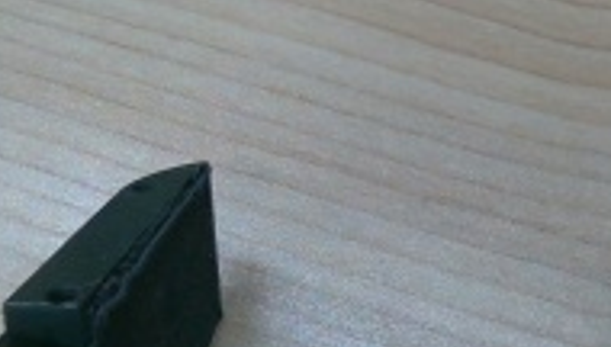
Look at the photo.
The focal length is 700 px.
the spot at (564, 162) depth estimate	11.1 cm
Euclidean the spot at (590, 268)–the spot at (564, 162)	1.9 cm
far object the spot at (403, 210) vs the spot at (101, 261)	The spot at (403, 210)
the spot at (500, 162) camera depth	11.3 cm
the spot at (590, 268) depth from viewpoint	10.3 cm
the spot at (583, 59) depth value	12.0 cm
